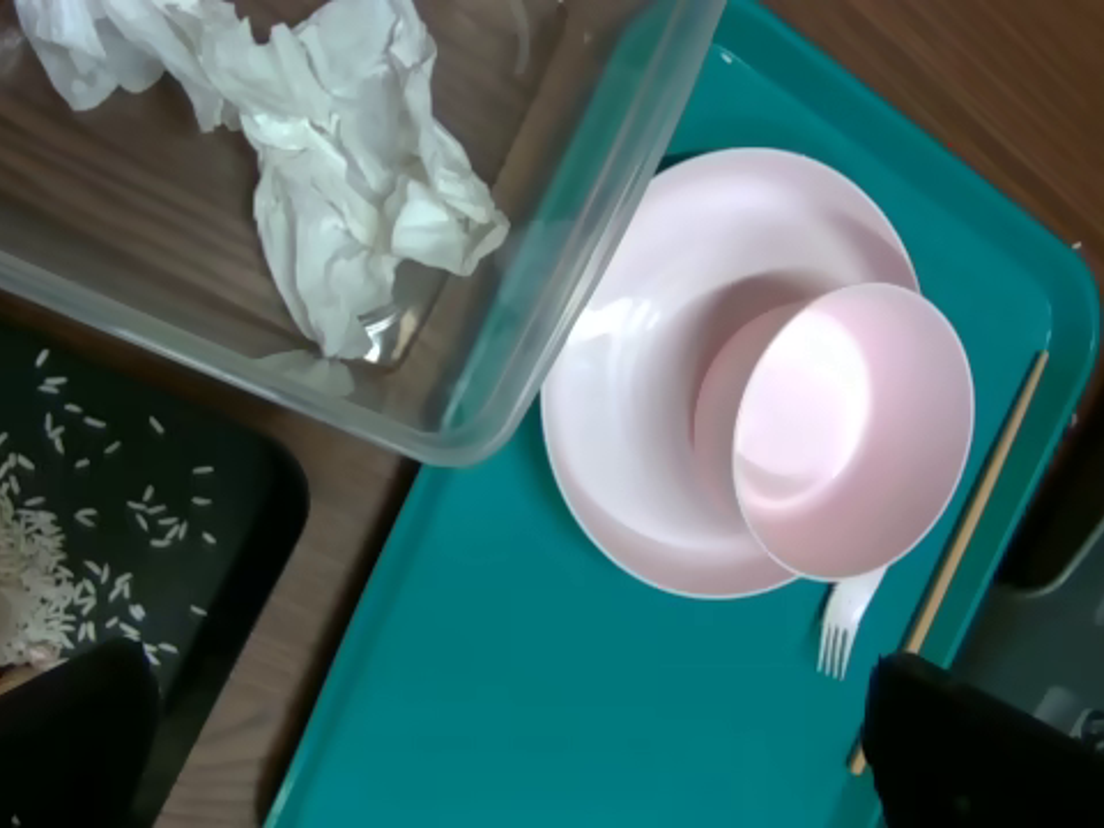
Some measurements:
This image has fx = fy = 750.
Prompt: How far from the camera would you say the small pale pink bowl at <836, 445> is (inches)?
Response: 13.6 inches

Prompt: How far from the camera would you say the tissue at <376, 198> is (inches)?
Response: 10.2 inches

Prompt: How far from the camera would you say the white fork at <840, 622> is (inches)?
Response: 14.4 inches

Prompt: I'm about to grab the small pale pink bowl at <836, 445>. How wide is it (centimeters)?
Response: 11.5 centimeters

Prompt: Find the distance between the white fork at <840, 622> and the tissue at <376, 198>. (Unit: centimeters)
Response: 29.2 centimeters

